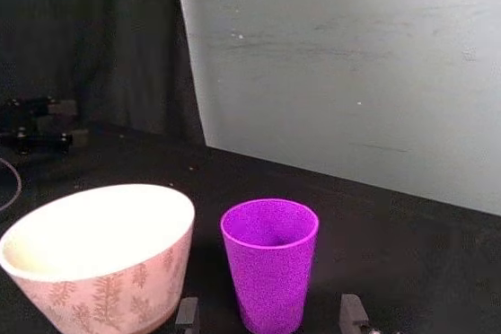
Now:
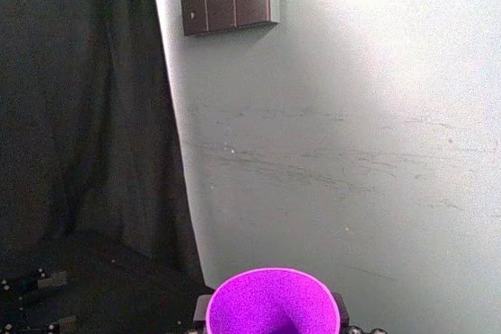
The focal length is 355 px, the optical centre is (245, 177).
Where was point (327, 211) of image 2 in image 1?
[339, 87]
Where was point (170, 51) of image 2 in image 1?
out of view
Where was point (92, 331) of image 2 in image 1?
[105, 176]
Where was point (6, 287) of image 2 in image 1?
[17, 104]
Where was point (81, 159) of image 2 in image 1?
[84, 44]
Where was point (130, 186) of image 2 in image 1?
[136, 79]
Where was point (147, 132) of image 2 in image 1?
[151, 19]
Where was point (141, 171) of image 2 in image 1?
[146, 63]
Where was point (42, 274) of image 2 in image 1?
[52, 100]
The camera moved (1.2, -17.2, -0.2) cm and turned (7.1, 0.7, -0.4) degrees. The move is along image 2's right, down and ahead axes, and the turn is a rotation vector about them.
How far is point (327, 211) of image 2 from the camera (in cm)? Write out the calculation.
In image 1: (339, 87)
Lens distortion: small
With the camera's turn undone = (339, 87) rotated by (-7.1, -0.7, 0.4) degrees = (333, 133)
Shift in y = 133 − 211 = -78 px
Pixels from centre = 133 − 177 = -44 px
Depth = (focal length × move down − pixels from centre × move ahead) ÷ shift = (355 × (-17.2) − (-44) × (-0.2)) ÷ (-78) = (-6106 − 8.8) ÷ (-78) = -6114.8 ÷ (-78) = 78.4 cm
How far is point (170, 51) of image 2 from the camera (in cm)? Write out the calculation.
In image 1: out of view, so can't triangulate
Depth ≈ 97.4 cm
